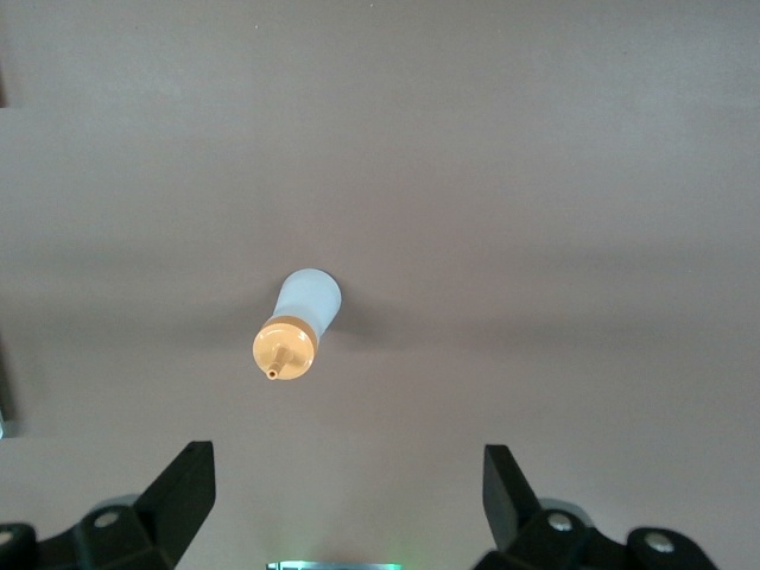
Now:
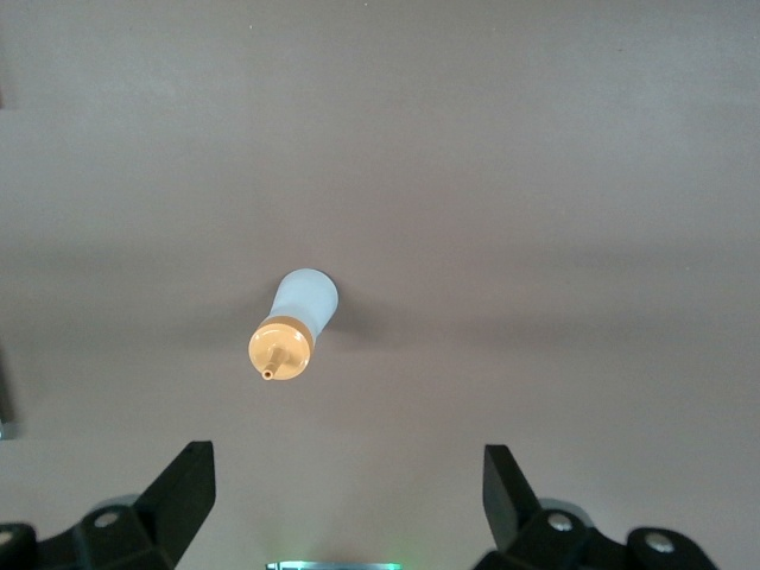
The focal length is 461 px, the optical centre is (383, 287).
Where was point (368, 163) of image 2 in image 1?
[373, 163]
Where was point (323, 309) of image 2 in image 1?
[327, 309]
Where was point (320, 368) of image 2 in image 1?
[323, 368]
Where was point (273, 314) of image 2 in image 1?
[277, 313]
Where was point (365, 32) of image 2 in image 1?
[370, 33]
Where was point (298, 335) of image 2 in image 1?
[302, 335]
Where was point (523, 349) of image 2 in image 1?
[525, 351]
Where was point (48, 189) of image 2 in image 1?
[52, 187]
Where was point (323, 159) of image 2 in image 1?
[328, 159]
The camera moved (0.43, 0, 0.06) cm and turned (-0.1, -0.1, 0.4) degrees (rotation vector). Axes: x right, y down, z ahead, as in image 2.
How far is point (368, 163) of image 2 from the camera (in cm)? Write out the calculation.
Same point in image 1: (373, 163)
Lens distortion: small
With the camera's turn undone = (373, 163) rotated by (0.1, 0.1, -0.4) degrees = (373, 162)
Parallax in x = 373 - 368 = 5 px, too small to triangulate
Depth ≈ 49.4 cm
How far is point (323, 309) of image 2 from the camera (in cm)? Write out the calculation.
Same point in image 1: (327, 309)
Lens distortion: small
With the camera's turn undone = (327, 309) rotated by (0.1, 0.1, -0.4) degrees = (328, 309)
Parallax in x = 328 - 323 = 5 px, too small to triangulate
Depth ≈ 47.8 cm
